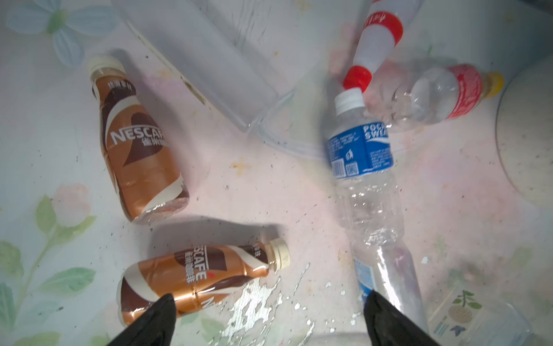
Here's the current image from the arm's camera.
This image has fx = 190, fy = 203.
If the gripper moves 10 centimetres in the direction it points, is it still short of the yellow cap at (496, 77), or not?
Yes.
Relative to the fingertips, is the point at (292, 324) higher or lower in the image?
Lower.
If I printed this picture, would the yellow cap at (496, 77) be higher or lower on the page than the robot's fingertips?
Higher.
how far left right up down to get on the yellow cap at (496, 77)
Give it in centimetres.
28.5 to the right / 9.2 up
